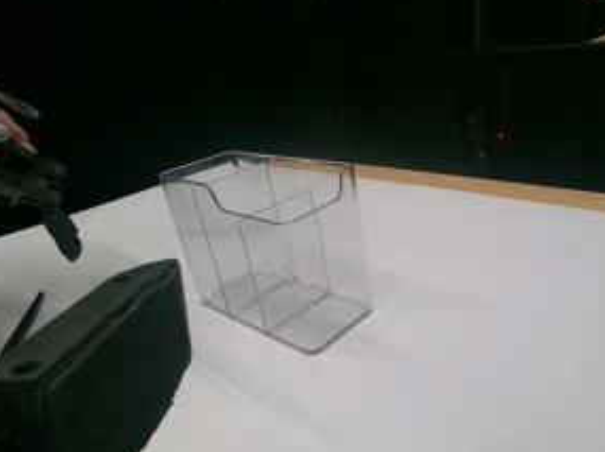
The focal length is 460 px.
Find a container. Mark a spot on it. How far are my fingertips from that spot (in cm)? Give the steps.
Where the fingertips would meet: pixel (405, 268), depth ≈ 11.2 cm
Container: pixel (245, 194), depth ≈ 31.5 cm
Forward = object depth - fingertip depth = 31.5 - 11.2 = 20.3 cm
Right of the fingertips ≈ -9.3 cm
Down from the fingertips ≈ -3.9 cm
Total distance = √(forward² + right² + down²) = √(20.3² + (-9.3)² + (-3.9)²) = 22.7 cm
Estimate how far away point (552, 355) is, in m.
0.26
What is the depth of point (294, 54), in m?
1.58
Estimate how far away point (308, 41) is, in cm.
152.4
